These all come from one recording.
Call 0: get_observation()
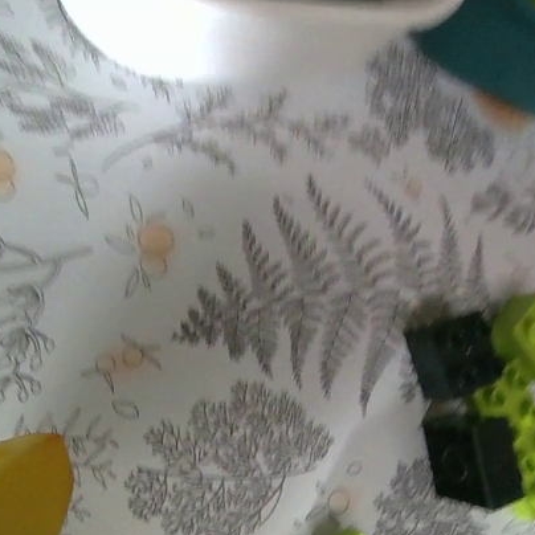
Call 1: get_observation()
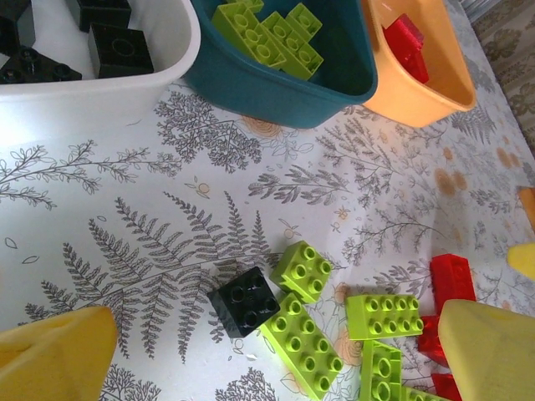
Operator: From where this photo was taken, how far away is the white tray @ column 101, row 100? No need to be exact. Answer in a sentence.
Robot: It's 16 cm away.
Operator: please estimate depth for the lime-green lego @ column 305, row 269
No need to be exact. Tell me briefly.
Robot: Looks like 22 cm.
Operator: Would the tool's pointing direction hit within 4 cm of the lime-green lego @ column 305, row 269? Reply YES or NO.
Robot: NO
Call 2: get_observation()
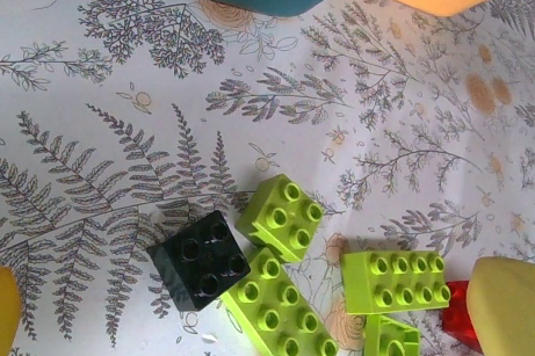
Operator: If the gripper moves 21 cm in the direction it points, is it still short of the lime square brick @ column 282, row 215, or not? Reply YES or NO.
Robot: NO
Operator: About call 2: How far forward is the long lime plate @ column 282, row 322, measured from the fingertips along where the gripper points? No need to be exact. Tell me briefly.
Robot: Looks like 8 cm.
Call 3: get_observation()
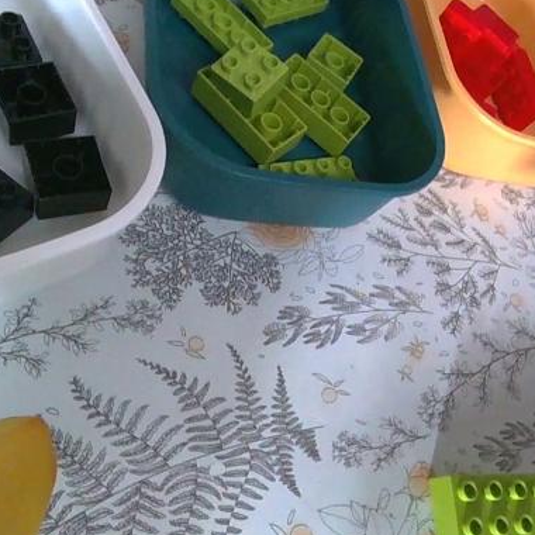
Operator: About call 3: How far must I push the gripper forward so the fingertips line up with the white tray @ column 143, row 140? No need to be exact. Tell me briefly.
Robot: About 16 cm, forward only.
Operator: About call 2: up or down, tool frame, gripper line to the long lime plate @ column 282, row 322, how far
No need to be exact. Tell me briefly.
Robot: 10 cm down relative to the gripper axis.
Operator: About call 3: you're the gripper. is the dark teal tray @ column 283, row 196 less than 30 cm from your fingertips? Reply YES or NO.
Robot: YES
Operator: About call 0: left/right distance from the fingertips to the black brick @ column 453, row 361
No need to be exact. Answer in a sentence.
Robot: It comes to 6 cm to the right.
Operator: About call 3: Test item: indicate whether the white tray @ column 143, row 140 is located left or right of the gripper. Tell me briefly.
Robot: Should be left.
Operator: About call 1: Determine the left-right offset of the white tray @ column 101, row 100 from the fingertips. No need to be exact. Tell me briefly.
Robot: 9 cm to the left, more or less.
